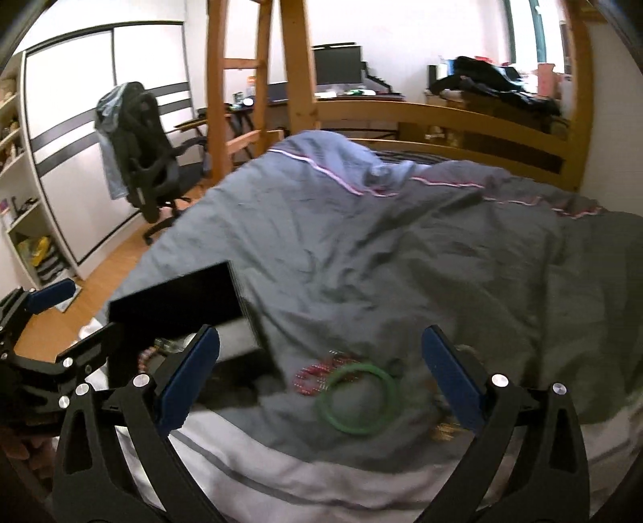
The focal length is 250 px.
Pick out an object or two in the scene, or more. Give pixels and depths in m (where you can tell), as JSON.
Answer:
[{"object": "office chair", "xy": [149, 157], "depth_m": 1.072}, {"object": "grey duvet", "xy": [402, 250], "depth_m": 0.354}, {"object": "green bangle", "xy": [356, 398]}, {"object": "red bead bracelet", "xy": [318, 376]}, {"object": "box", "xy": [177, 298], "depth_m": 0.258}]

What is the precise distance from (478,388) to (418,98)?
6.772ft

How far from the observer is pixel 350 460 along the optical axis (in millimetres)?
165

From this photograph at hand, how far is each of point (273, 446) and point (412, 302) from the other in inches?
8.52

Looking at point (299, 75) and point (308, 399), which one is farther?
point (299, 75)

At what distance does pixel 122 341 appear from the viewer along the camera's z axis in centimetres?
21.5

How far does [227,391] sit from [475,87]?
3.434 feet

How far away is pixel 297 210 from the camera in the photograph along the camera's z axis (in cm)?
43.9

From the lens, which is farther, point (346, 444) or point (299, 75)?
point (299, 75)

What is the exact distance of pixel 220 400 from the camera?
21.0cm

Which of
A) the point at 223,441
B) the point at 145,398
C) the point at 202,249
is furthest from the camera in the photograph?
the point at 202,249

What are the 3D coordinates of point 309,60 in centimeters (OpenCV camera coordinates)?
(-4.3, -67.9, 63.9)

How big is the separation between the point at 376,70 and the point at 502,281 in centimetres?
192.7

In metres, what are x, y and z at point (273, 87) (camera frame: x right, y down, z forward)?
(-0.377, -1.358, 1.579)

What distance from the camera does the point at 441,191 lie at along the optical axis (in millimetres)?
439

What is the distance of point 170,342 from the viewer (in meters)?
0.26

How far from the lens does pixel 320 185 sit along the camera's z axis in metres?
0.49

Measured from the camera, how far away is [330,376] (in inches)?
9.13
